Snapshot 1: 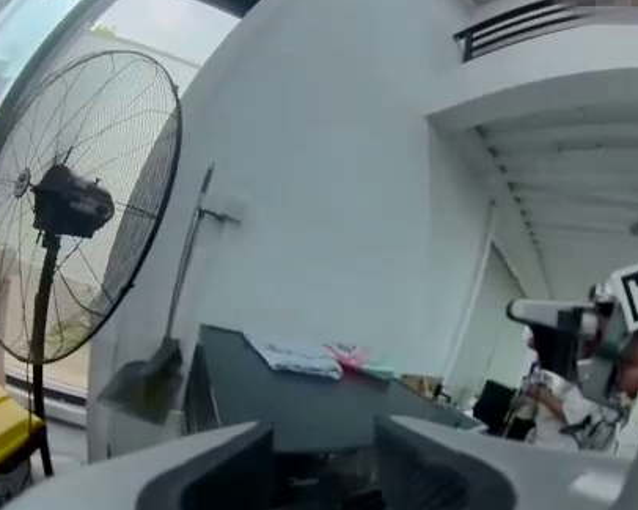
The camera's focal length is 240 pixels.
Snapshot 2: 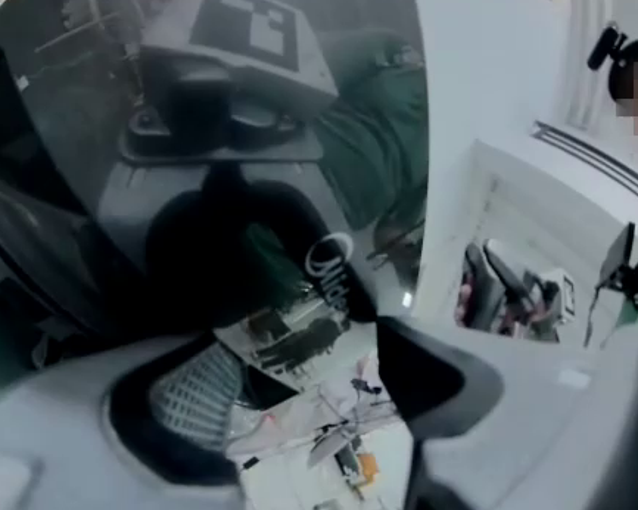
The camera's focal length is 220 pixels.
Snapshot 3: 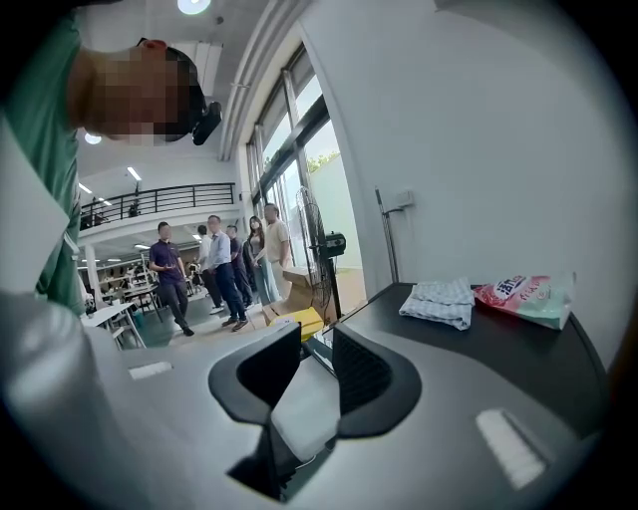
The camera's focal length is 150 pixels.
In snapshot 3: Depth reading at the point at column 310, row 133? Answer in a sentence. The point at column 310, row 133 is at a depth of 1.63 meters.
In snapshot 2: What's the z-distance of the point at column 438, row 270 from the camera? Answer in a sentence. In camera coordinates, the point at column 438, row 270 has a depth of 2.68 meters.
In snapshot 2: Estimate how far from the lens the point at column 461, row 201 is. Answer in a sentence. As far as I can tell, the point at column 461, row 201 is 1.78 meters from the camera.
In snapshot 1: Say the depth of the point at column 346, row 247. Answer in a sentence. The point at column 346, row 247 is at a depth of 1.16 meters.
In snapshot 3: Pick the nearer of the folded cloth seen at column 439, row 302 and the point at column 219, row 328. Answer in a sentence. The nearer to the camera, of the folded cloth seen at column 439, row 302 and the point at column 219, row 328, is the folded cloth seen at column 439, row 302.
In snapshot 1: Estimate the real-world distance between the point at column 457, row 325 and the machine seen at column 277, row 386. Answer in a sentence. The machine seen at column 277, row 386 lies at a distance from the point at column 457, row 325 of about 1.95 meters.
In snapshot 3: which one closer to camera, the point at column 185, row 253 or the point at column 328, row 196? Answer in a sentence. Comparing the point at column 185, row 253 and the point at column 328, row 196, the smaller distance from the camera belongs to the point at column 328, row 196.
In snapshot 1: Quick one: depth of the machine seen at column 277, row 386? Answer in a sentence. In camera coordinates, the machine seen at column 277, row 386 has a depth of 0.38 meters.
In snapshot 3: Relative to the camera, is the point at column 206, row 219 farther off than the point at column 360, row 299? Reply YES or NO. YES
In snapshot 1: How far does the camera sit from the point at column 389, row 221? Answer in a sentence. The distance from the camera to the point at column 389, row 221 comes out to 1.29 meters.
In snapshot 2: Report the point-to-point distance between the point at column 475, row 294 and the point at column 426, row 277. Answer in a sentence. The vector from the point at column 475, row 294 to the point at column 426, row 277 has a length of 2.86 meters.
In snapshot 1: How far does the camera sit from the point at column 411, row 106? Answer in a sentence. Seen from the camera, the point at column 411, row 106 lies at a depth of 1.34 meters.
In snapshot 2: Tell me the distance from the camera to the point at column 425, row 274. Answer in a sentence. The point at column 425, row 274 lies at roughly 2.77 meters from the camera.
